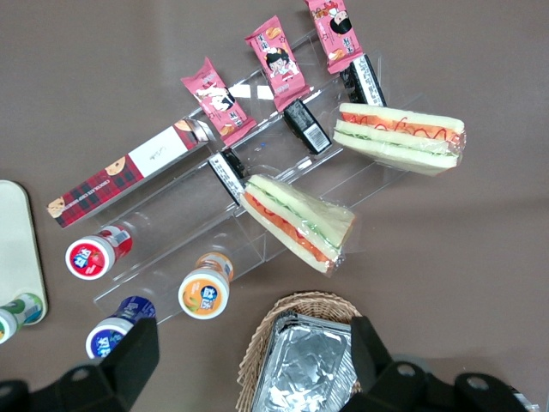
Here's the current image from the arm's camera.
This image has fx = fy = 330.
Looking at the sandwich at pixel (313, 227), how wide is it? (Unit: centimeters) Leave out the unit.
6.3

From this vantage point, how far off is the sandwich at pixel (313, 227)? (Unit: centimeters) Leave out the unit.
34.8

